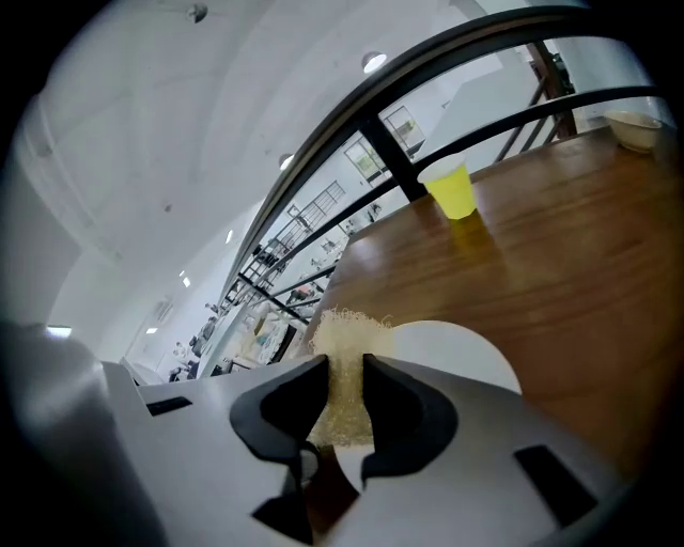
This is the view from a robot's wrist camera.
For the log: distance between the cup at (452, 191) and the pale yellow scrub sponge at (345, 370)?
approx. 23.5 centimetres
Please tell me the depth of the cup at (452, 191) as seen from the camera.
approx. 17.2 centimetres
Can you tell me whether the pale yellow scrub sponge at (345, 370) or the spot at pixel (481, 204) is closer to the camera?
the pale yellow scrub sponge at (345, 370)
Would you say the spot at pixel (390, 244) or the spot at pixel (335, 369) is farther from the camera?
the spot at pixel (390, 244)
